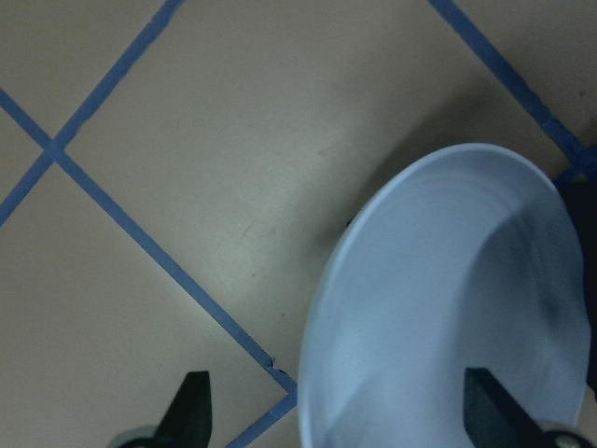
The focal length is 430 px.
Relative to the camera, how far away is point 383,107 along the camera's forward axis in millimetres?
260

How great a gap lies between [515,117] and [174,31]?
0.21 meters

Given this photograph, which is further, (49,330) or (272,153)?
(49,330)

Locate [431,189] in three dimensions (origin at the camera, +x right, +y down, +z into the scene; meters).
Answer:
(0.062, -0.018, 0.206)

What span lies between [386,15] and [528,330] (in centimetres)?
19.9

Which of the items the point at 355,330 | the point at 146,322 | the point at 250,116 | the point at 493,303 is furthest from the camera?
the point at 146,322

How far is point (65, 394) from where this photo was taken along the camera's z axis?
1.067ft

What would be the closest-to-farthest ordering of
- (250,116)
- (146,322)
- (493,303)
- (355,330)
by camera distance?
(355,330) < (493,303) < (250,116) < (146,322)

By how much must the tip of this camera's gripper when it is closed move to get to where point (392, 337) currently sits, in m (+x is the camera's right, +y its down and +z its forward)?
(0.032, -0.003, 0.052)

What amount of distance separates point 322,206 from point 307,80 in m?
0.08

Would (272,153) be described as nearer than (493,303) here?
No

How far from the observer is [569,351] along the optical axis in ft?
0.82

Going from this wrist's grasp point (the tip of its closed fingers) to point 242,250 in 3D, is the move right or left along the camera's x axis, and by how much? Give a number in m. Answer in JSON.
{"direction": "left", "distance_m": 0.052}

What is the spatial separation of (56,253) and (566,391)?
0.34 metres

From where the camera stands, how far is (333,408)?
18.6 centimetres

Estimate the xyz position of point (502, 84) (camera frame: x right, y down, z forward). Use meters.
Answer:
(0.116, -0.082, 0.250)

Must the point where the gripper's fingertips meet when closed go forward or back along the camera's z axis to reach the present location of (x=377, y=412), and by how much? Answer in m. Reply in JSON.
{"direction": "forward", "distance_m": 0.045}

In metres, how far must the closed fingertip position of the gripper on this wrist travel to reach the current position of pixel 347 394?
0.04

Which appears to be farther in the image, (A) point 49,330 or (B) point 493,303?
(A) point 49,330

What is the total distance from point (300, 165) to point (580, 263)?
0.555 feet

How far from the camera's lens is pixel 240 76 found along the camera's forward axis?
26.5 centimetres

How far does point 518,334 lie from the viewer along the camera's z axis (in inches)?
9.78

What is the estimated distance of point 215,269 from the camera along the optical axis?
29.2 cm

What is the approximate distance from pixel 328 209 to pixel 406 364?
105 millimetres

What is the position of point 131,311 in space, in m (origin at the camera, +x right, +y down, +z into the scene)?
(-0.119, 0.060, 0.305)

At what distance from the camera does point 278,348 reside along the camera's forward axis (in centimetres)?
29.8

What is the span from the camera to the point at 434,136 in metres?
0.26
